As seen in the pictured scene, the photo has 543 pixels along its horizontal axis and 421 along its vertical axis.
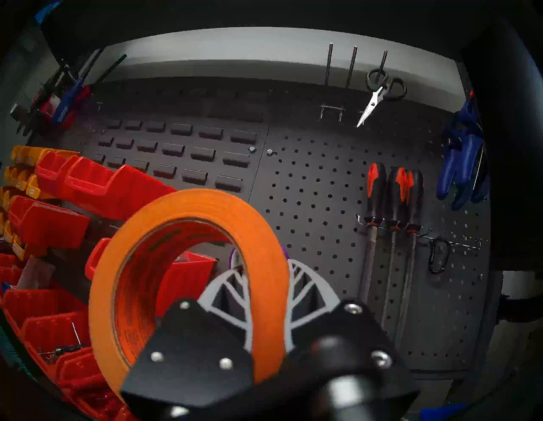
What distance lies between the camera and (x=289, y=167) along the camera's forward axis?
382 mm

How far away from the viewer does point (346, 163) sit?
14.50 inches

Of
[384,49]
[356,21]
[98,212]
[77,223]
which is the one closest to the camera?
[98,212]

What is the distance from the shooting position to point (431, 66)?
0.524 meters

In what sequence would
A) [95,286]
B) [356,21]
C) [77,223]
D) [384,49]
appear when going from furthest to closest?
[384,49] > [356,21] > [77,223] > [95,286]

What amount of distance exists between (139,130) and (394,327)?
650mm

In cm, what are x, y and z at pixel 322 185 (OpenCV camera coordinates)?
(9.8, -4.1, 36.4)

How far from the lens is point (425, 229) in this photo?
0.316m

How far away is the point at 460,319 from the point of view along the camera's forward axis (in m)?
0.271

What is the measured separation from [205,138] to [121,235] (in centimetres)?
36.4

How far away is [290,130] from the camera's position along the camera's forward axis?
1.317 feet

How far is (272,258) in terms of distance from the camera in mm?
98

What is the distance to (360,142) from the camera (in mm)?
375

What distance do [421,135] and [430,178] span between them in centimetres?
9.2

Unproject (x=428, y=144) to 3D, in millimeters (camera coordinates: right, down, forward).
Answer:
(308, -123, 355)

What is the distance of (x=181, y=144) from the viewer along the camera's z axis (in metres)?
0.429

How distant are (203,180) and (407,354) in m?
0.462

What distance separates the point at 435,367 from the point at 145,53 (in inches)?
50.23

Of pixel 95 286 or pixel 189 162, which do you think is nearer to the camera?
pixel 95 286

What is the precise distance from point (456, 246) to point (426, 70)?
56.6 cm

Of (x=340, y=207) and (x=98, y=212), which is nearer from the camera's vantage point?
(x=98, y=212)

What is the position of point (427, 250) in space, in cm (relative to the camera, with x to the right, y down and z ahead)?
(26.1, 6.9, 30.6)

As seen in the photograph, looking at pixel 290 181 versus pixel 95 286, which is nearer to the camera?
pixel 95 286
